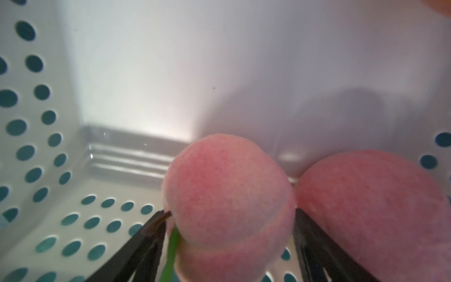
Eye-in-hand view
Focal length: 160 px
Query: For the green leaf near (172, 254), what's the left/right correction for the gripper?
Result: Roughly 2.8cm left for the green leaf near (172, 254).
